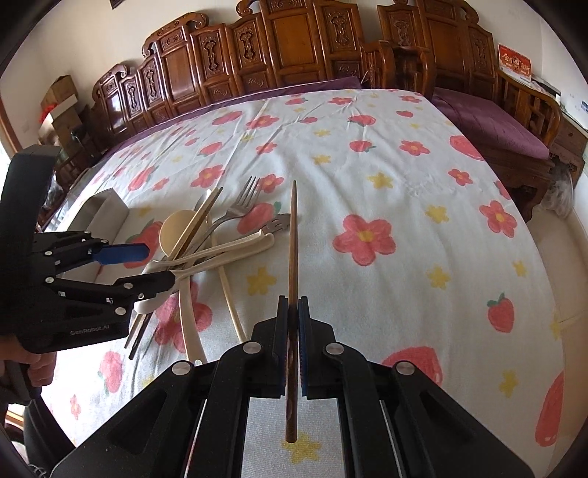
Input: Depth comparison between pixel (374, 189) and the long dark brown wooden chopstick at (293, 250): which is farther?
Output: It's pixel (374, 189).
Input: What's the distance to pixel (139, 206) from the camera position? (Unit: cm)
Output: Estimated at 31 cm.
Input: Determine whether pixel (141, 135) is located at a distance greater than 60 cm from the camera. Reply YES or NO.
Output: YES
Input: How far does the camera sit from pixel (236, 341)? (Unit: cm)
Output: Approximately 16 cm.
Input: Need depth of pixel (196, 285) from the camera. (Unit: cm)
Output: 20 cm or so.
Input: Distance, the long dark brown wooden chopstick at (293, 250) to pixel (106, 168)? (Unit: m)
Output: The distance is about 0.81 m.
